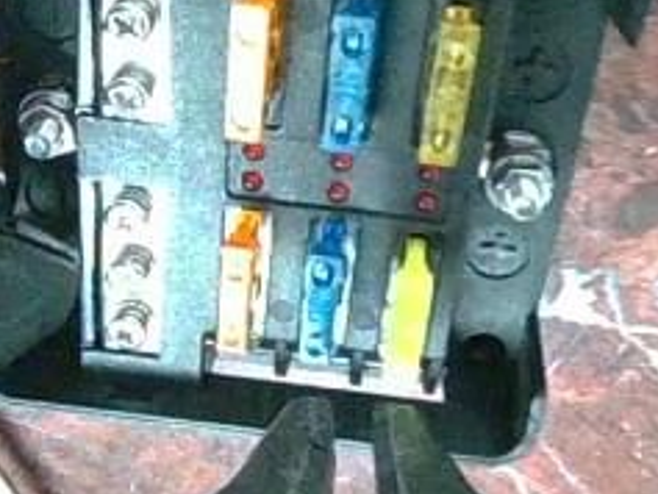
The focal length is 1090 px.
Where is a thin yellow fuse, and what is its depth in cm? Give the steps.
Location: (459, 34)
Endpoints: (437, 164), (464, 3)
Apparent size = sqrt((464 - 437)**2 + (164 - 3)**2) = 163 px
Physical size ~ 2.1 cm
Distance = focal length * physical size / apparent size = 1090 * 2.1 / 163 = 14.0 cm
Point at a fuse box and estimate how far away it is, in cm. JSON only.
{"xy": [301, 62], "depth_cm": 14.6}
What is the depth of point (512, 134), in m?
0.162
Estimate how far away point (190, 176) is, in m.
0.154
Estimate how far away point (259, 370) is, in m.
0.172
